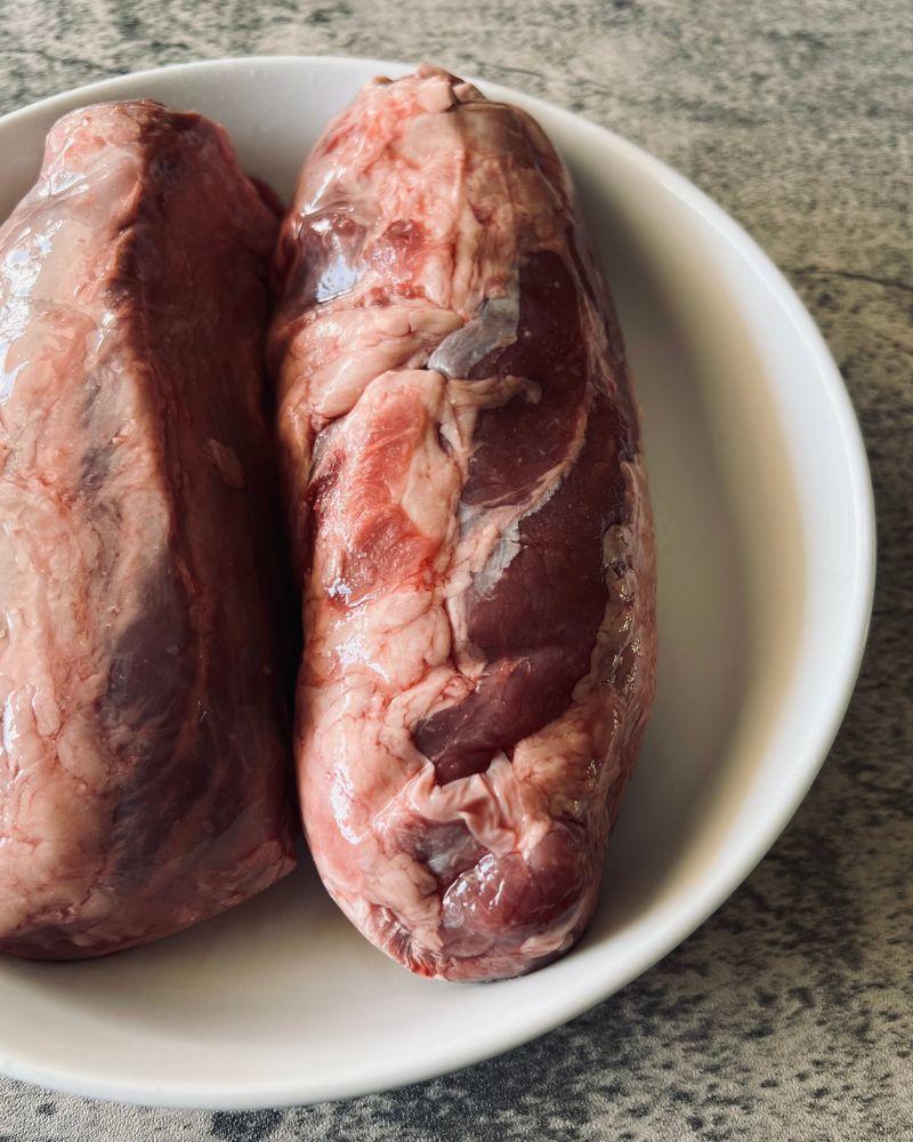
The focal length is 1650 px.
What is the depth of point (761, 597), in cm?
41.7
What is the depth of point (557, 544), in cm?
36.1
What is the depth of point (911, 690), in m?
0.432
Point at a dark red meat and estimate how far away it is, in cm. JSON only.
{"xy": [455, 535], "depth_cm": 36.1}
